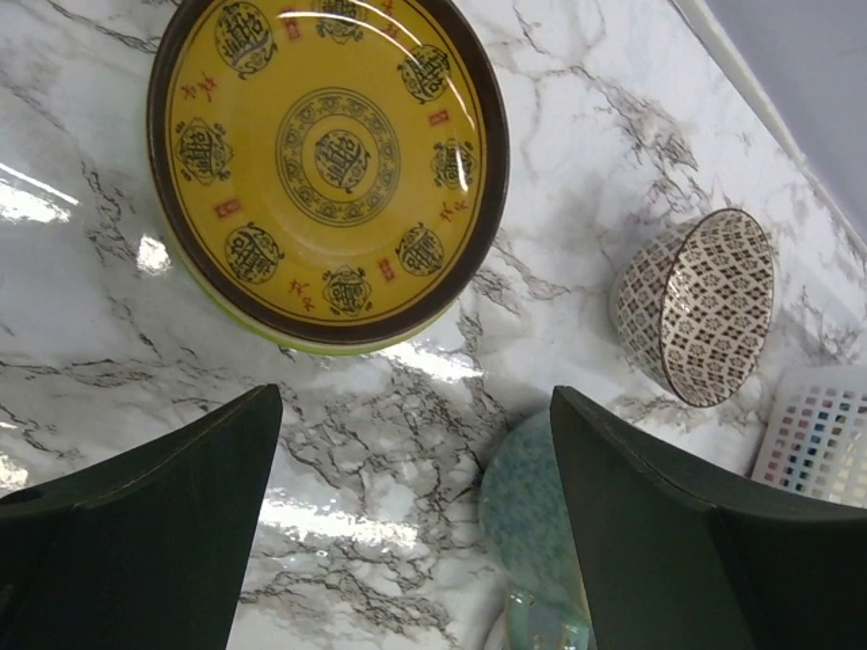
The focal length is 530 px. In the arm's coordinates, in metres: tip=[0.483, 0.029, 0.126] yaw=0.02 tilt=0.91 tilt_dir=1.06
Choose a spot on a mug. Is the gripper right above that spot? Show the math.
Mug: at (524, 524)
Where the gripper would land: (308, 355)
Offset right in the picture ≈ 0.093 m
Offset up in the picture ≈ -0.087 m
Picture right, in the arm's axes = (cos(yaw), sin(yaw)) = (cos(0.02), sin(0.02)) = (1.000, 0.020)
Picture up, in the arm's axes = (-sin(yaw), cos(yaw)) = (-0.020, 1.000)
Move = offset right * picture right + offset up * picture up = 0.093 * (1.000, 0.020) + (-0.087) * (-0.020, 1.000) = (0.095, -0.085) m
Goal = tip + move = (0.483, 0.029) + (0.095, -0.085) = (0.578, -0.056) m
Length of the move = sqrt(0.095^2 + (-0.085)^2) = 0.127 m
Lined up (within 0.02 m)? 0.127 >= 0.02, so no
